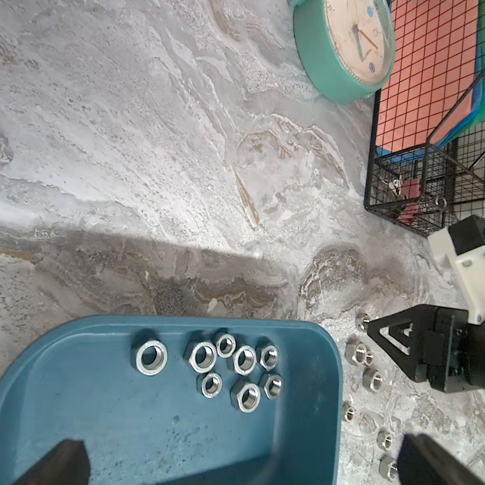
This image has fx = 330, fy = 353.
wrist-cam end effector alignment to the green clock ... right: 10 centimeters and up: 14 centimeters
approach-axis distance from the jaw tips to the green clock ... 34 centimeters
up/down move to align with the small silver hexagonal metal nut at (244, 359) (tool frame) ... down: 12 centimeters
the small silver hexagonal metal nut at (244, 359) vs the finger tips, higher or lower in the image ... higher
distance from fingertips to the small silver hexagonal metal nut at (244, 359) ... 20 centimeters
